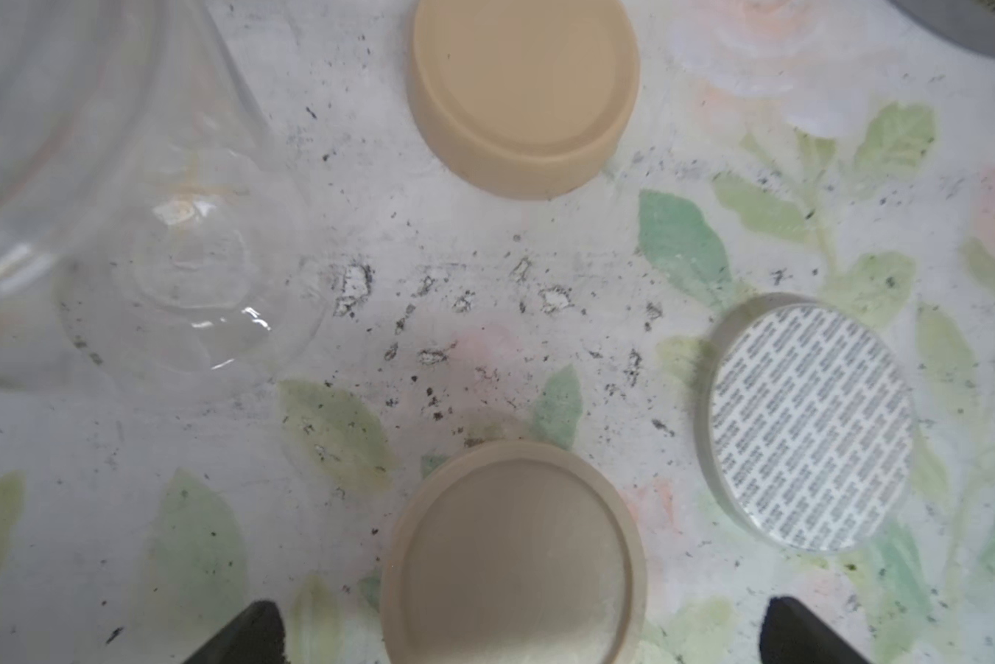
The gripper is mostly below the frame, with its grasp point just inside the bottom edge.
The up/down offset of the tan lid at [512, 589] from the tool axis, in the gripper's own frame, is 3 cm down.
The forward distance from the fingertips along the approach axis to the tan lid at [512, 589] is 3 cm.
